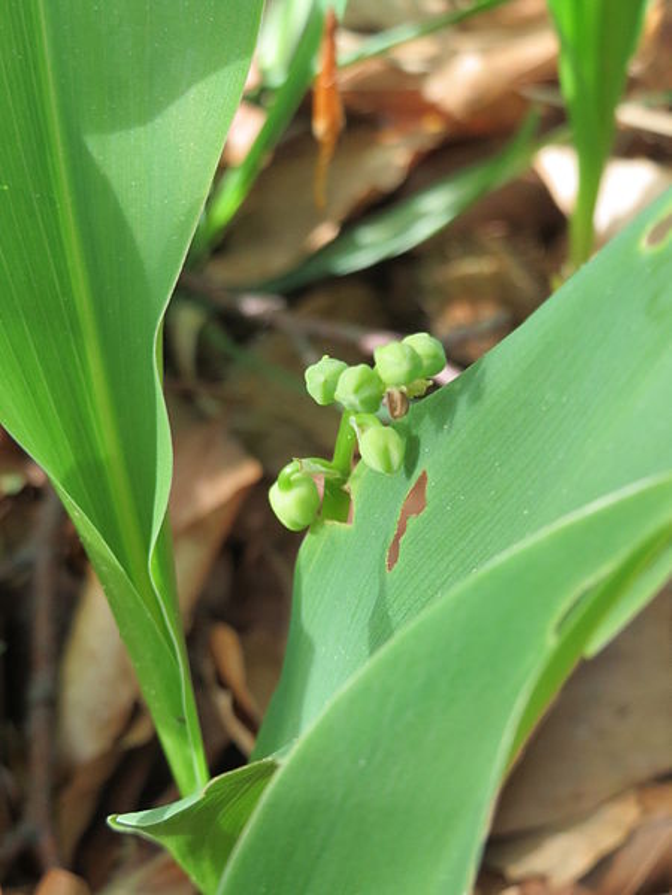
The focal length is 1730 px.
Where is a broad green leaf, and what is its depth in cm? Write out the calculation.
Pixel: (412, 218)
Edges: (254, 287), (535, 146)
Size in the image = sqrt((535 - 254)^2 + (287 - 146)^2) = 314 px
True size: about 6.3 cm
Distance = focal length * true size / size in the image = 1730 * 6.3 / 314 = 34.7 cm
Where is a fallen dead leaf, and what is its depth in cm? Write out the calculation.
Pixel: (294, 208)
Edges: (211, 273), (432, 133)
Size in the image = sqrt((432 - 211)^2 + (273 - 133)^2) = 262 px
True size: about 5.7 cm
Distance = focal length * true size / size in the image = 1730 * 5.7 / 262 = 37.6 cm
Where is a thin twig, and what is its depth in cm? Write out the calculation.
Pixel: (42, 686)
Edges: (42, 868), (48, 487)
Size in the image = sqrt((48 - 42)^2 + (868 - 487)^2) = 381 px
True size: about 6.4 cm
Distance = focal length * true size / size in the image = 1730 * 6.4 / 381 = 29.1 cm
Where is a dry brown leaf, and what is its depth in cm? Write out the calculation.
Pixel: (97, 631)
Edges: (64, 846), (223, 425)
Size in the image = sqrt((223 - 64)^2 + (846 - 425)^2) = 450 px
True size: about 7.8 cm
Distance = focal length * true size / size in the image = 1730 * 7.8 / 450 = 30.0 cm
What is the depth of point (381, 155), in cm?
38.2
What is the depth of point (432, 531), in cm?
21.5
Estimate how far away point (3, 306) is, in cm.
21.7
